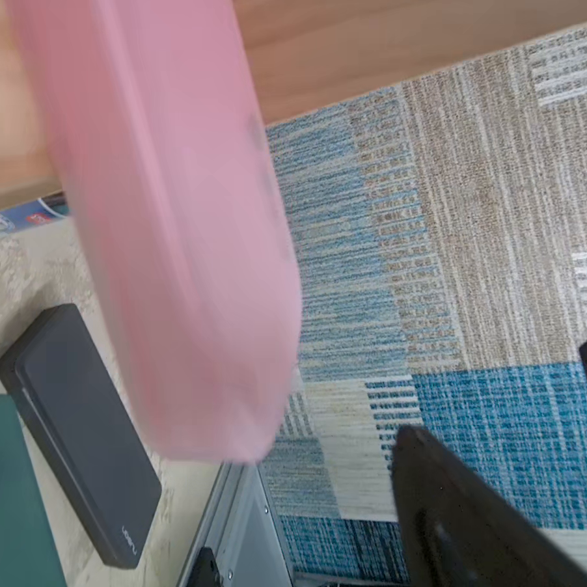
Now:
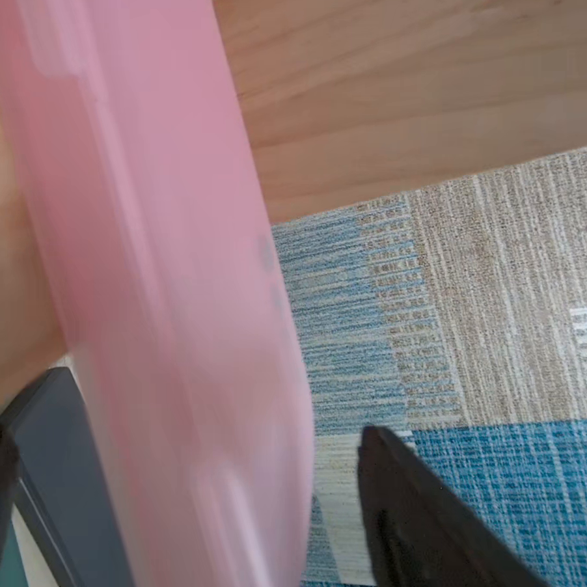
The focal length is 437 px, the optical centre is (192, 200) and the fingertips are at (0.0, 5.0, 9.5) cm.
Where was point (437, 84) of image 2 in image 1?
out of view
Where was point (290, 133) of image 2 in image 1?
[282, 30]
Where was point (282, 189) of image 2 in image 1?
[276, 90]
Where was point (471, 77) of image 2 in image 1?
out of view
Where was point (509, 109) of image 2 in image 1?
out of view
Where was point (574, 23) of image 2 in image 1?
out of view
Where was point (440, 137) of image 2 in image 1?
[430, 27]
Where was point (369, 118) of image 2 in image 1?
[360, 11]
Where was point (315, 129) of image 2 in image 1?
[307, 26]
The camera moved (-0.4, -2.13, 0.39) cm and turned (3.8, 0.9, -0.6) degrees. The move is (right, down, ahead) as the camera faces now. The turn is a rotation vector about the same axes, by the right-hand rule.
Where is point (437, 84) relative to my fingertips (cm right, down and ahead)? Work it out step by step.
In image 1: out of view, so can't triangulate
Depth by eye ≈ 12.6 cm
Right of the camera ≈ 7.1 cm
Down from the camera ≈ -3.1 cm
Offset = (right, down, depth) - fingertips = (7.1, -3.1, 12.6) - (0.0, 5.0, 9.5) = (7.1, -8.1, 3.1) cm
If I closed now, would that point be between the fingertips? no
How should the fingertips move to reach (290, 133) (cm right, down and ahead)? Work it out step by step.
In image 1: (282, 30)
Lens distortion: small, but non-square pixels can throw off triangulation
Depth by eye ≈ 14.2 cm
Right of the camera = (x - centre x) · depth / focal length = (290 - 192) · 14.2 / 437 = 3.2 cm
Down from the camera = (y - centre y) · depth / focal length = (133 - 200) · 14.2 / 437 = -2.2 cm
Offset = (right, down, depth) - fingertips = (3.2, -2.2, 14.2) - (0.0, 5.0, 9.5) = (3.2, -7.2, 4.7) cm
If I closed now, would that point be between the fingertips? no
